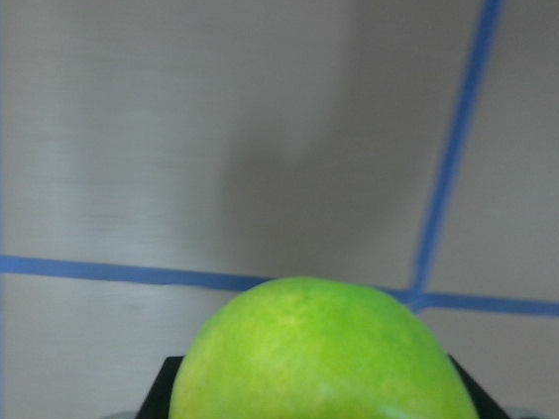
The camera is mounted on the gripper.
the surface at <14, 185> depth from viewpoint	23.6 centimeters
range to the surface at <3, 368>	26.7 centimeters
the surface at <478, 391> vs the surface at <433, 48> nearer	the surface at <478, 391>
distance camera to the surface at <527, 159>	25.1 centimeters
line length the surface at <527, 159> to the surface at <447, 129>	4.9 centimeters
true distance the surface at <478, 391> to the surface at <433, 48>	17.3 centimeters
